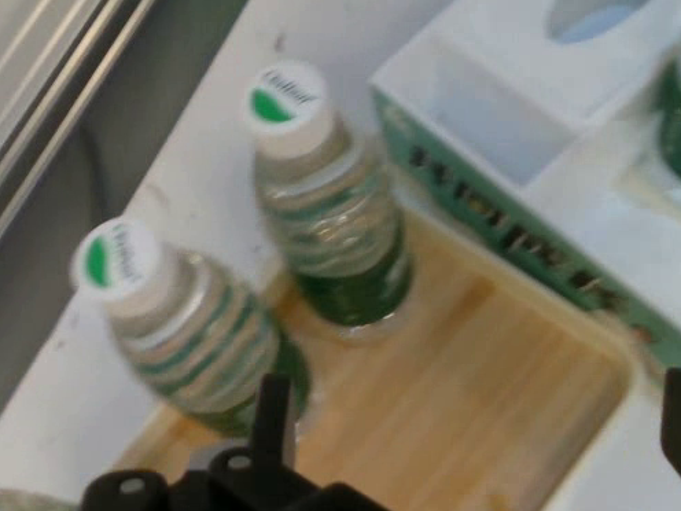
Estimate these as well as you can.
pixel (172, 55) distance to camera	0.857 m
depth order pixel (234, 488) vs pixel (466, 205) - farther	pixel (466, 205)
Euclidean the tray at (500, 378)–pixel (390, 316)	0.064 m
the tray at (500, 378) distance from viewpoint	0.427 m
